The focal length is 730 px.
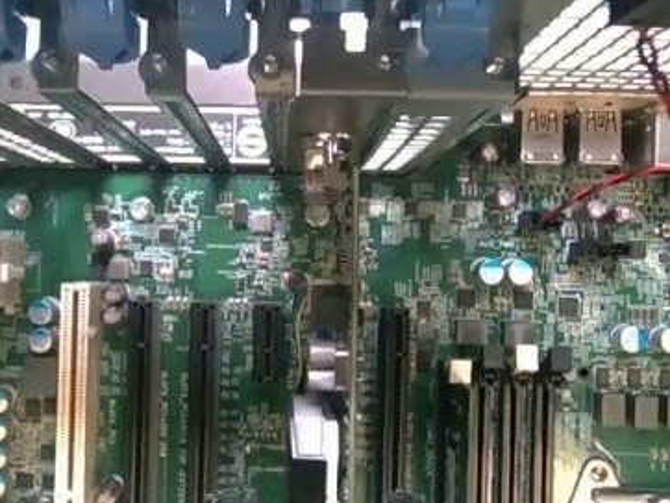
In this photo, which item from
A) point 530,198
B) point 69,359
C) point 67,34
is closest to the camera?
point 67,34

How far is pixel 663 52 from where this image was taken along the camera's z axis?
0.18 metres

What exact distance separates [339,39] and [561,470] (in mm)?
175

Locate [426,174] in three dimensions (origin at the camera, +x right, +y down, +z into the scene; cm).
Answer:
(3.0, -2.6, 24.7)

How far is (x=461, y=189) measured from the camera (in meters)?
0.25

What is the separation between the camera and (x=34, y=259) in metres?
0.24

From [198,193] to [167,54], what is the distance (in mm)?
114

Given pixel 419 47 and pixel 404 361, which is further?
pixel 404 361

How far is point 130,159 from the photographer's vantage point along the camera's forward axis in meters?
0.23

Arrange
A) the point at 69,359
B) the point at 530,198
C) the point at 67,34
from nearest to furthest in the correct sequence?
the point at 67,34 → the point at 69,359 → the point at 530,198

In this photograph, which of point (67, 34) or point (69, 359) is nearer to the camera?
point (67, 34)

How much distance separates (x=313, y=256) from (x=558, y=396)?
92mm

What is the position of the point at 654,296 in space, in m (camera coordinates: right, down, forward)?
(0.104, 0.015, 0.250)

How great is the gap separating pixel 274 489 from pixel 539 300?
108 millimetres

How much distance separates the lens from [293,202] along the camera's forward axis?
0.803 ft

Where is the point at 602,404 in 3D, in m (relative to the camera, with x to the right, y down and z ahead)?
(0.085, 0.049, 0.242)

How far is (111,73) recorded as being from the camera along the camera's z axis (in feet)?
0.46

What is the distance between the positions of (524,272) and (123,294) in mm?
130

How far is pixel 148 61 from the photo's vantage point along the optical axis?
0.13m

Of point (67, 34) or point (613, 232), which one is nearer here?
point (67, 34)

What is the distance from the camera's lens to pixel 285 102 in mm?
140

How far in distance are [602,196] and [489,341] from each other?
60 millimetres

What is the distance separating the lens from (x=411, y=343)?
24.5 centimetres
